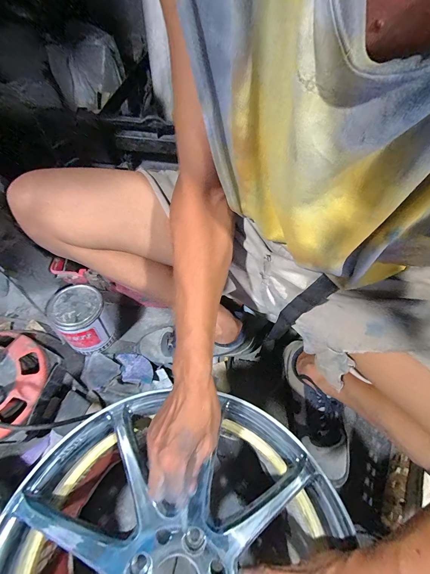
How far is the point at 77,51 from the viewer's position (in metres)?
0.78

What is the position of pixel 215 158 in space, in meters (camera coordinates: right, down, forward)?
(0.001, -0.124, 0.259)

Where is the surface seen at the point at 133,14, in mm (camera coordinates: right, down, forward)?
(-258, -858, 845)

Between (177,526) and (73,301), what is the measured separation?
0.41m

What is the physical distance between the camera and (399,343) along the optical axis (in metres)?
0.32

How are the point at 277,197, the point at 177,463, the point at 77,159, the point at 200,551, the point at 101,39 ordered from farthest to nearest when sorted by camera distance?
the point at 101,39 → the point at 77,159 → the point at 200,551 → the point at 177,463 → the point at 277,197

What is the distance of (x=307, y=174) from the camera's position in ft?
0.63

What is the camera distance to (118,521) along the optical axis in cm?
46.6

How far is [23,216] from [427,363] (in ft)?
1.72

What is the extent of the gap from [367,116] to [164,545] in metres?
0.48

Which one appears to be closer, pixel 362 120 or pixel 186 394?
pixel 362 120

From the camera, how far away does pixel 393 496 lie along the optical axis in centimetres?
48.0

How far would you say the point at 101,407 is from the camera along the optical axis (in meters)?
0.54

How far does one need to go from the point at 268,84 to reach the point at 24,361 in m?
0.62

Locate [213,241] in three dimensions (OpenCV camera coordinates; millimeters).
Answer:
(-2, -54, 323)

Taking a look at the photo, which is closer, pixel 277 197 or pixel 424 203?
pixel 424 203

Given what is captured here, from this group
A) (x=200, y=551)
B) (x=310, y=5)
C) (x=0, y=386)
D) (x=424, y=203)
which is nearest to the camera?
(x=310, y=5)

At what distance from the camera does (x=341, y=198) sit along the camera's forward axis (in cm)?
20.9

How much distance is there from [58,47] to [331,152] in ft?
3.22

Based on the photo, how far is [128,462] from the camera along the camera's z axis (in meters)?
0.35

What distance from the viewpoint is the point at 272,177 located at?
0.749ft

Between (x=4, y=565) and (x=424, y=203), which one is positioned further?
(x=4, y=565)

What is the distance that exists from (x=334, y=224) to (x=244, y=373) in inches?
18.10
